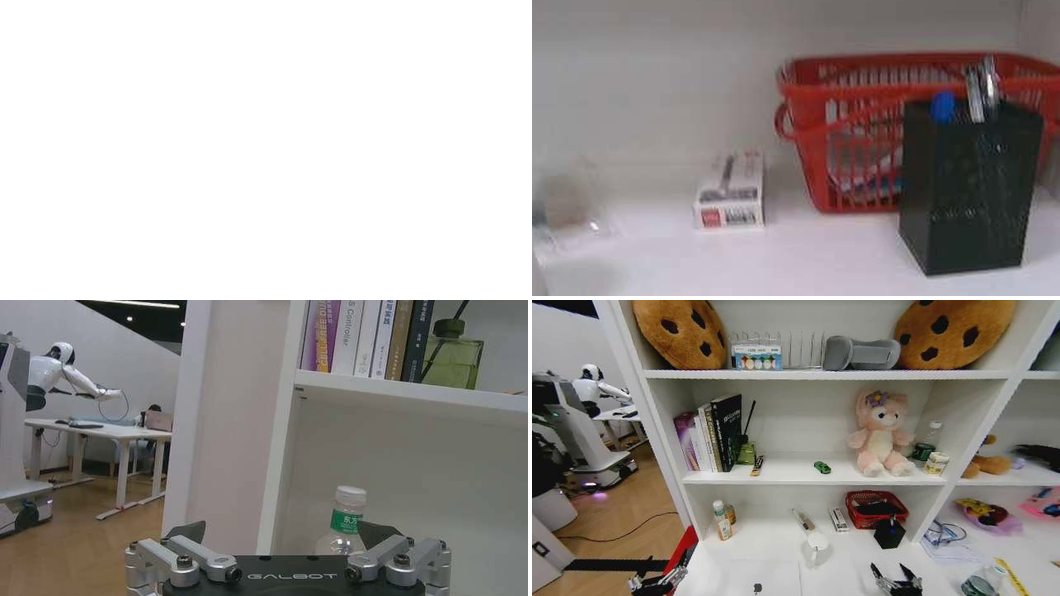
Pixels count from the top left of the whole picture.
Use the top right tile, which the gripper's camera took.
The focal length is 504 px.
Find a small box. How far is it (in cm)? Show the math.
Position in the image: (733, 186)
Edges: (697, 190), (763, 190)
Span in the image = 763 − 697 = 66 px
Real span ≈ 5.8 cm
Distance = focal length × real span ÷ span in the image = 504 × 5.8 ÷ 66 = 44.3 cm
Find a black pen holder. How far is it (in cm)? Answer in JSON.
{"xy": [972, 184], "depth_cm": 32.5}
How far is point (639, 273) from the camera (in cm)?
36.7
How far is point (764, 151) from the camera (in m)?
0.589
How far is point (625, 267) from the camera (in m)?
0.375
